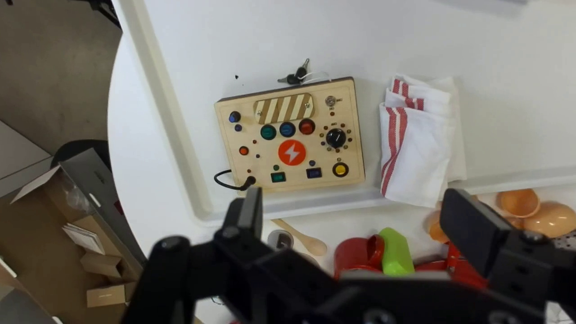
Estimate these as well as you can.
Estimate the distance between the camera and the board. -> 46.5 cm
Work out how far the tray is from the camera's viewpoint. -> 44.5 cm
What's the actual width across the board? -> 19.4 cm
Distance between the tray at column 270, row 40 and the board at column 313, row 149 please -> 15.9 cm
